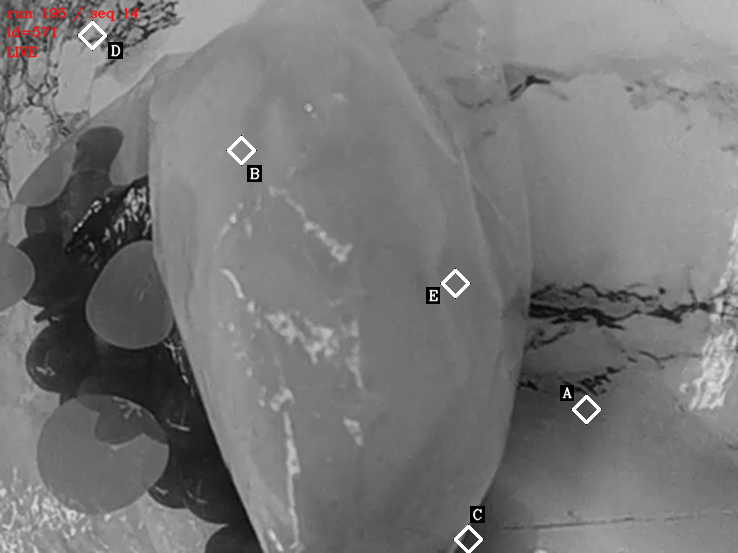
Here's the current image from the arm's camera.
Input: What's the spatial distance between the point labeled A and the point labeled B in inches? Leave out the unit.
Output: 3.3
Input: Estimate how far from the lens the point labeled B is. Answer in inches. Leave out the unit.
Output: 3.4
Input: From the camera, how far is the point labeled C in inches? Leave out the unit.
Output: 5.3
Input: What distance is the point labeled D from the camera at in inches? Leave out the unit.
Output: 10.3
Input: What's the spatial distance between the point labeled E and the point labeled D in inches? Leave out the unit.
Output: 10.2
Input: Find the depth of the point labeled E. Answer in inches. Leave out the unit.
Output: 3.3
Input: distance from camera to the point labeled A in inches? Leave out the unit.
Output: 4.6
